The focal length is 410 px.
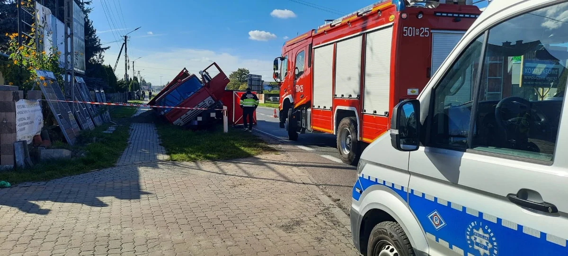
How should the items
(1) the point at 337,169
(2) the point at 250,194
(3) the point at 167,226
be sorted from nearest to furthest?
(3) the point at 167,226, (2) the point at 250,194, (1) the point at 337,169

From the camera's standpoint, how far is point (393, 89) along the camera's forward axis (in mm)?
7301

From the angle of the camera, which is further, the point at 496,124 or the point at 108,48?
the point at 108,48

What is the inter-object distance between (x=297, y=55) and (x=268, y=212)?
23.8 ft

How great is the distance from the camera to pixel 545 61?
2100mm

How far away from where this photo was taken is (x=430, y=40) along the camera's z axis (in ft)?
24.0

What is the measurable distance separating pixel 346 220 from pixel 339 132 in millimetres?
4146

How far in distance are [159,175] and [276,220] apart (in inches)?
133

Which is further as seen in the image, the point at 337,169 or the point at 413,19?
the point at 337,169

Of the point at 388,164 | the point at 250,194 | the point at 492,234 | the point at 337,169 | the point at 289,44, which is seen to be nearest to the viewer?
the point at 492,234

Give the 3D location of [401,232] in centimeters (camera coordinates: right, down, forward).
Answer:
(81, 71, 281)

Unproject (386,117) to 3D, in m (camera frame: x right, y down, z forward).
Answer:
(1.87, -0.19, 7.50)

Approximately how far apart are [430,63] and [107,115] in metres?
15.8

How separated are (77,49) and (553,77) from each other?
2430 centimetres

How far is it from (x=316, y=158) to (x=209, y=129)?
282 inches

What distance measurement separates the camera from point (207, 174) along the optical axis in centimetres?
802

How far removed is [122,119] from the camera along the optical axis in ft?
69.6

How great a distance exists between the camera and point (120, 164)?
28.8ft

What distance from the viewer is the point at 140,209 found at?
561cm

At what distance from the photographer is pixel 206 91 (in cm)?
1553

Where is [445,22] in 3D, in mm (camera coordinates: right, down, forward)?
(2894, -1877, 7340)

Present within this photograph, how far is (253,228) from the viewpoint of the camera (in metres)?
4.96

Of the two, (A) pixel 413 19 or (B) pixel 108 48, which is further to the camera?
(B) pixel 108 48
